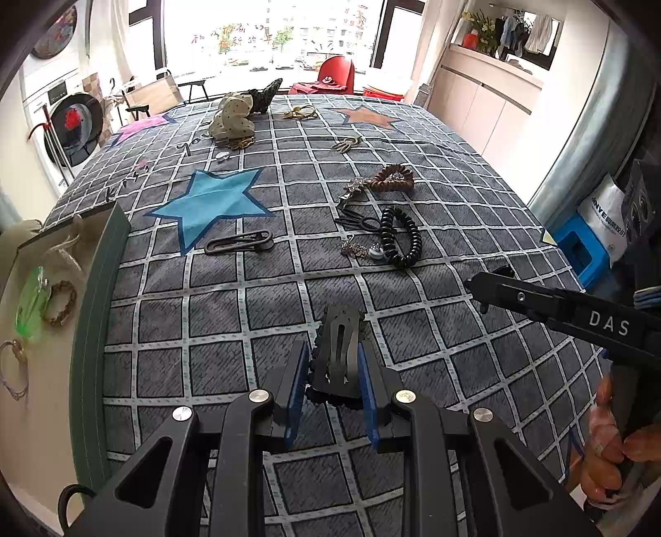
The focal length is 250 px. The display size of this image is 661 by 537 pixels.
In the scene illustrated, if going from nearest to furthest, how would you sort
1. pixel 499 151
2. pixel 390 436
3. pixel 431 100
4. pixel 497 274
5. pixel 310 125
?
pixel 390 436 → pixel 497 274 → pixel 310 125 → pixel 499 151 → pixel 431 100

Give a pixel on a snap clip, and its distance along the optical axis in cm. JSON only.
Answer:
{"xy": [337, 364], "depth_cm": 12.2}

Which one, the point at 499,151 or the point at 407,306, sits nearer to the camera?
the point at 407,306

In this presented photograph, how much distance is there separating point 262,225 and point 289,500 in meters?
0.20

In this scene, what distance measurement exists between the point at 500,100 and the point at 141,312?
185.1 cm

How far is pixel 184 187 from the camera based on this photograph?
0.23 metres

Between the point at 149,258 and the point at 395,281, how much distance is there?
0.20 metres

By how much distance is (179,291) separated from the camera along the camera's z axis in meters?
0.17

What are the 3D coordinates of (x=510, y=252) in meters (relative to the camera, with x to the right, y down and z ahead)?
(0.198, -0.034, 0.234)

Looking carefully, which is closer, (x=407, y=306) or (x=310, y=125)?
(x=407, y=306)

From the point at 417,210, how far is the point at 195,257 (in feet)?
0.71

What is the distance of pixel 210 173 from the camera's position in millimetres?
248

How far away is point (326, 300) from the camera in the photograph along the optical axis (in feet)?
0.57

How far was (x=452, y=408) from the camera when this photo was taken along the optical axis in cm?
14.0

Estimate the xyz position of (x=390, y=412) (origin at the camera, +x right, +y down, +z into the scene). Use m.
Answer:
(0.019, 0.043, 0.076)

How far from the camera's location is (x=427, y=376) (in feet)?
0.50

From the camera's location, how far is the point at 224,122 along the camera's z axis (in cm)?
27.7

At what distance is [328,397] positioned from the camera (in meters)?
0.11

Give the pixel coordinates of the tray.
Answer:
(93, 331)
